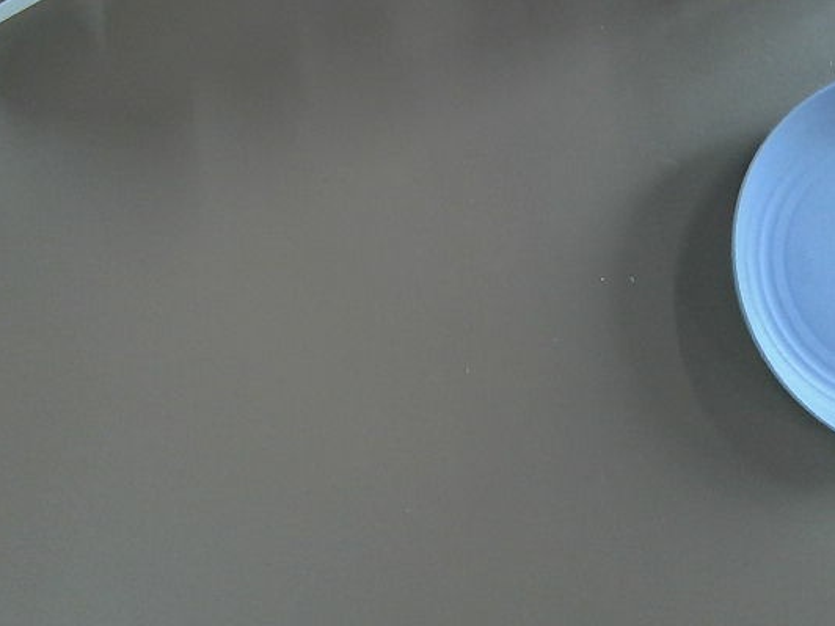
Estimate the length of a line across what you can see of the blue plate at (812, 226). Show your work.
Physical size ≈ 17.9 cm
Edge pixels: (811, 98), (811, 411)
Apparent size = 411 − 98 = 313 px
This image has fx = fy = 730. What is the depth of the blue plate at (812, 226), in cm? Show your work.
Distance from the camera = focal length × physical size / apparent size = 730 × 17.9 / 313 = 41.7 cm
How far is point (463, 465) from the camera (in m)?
0.414
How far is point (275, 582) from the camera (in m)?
0.404
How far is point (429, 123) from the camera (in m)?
0.436
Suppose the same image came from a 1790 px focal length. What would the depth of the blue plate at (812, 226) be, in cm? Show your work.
Distance from the camera = focal length × physical size / apparent size = 1790 × 17.9 / 313 = 102.4 cm
